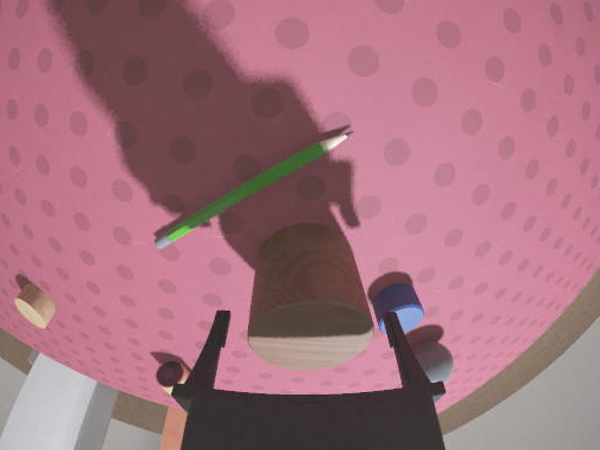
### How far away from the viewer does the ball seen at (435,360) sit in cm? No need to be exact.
19 cm.

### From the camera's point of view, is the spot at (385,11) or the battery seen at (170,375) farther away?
The battery seen at (170,375).

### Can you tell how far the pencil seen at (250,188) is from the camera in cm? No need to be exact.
13 cm.

